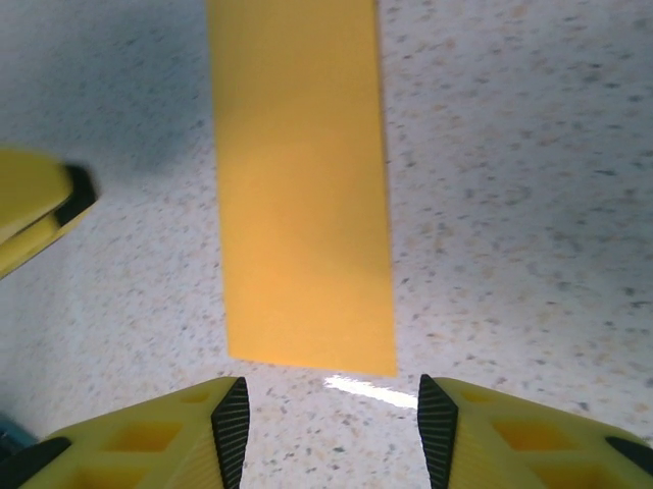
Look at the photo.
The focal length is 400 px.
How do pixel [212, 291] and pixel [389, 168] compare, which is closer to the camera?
pixel [389, 168]
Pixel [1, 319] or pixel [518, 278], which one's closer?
pixel [518, 278]
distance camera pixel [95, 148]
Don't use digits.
two hundred eighty-six millimetres
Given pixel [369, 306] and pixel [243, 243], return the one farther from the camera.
pixel [243, 243]
